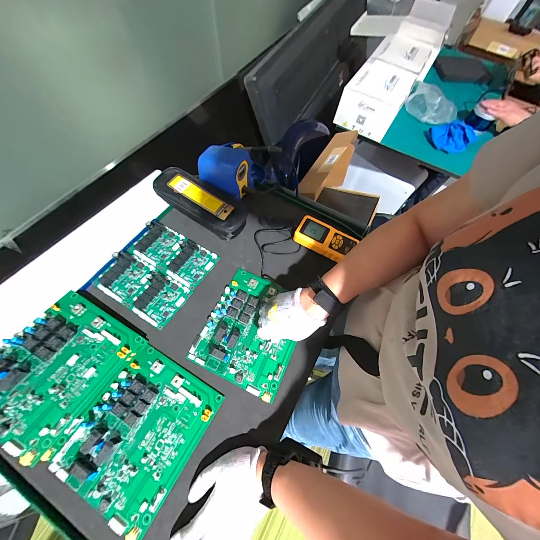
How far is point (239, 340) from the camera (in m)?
0.422
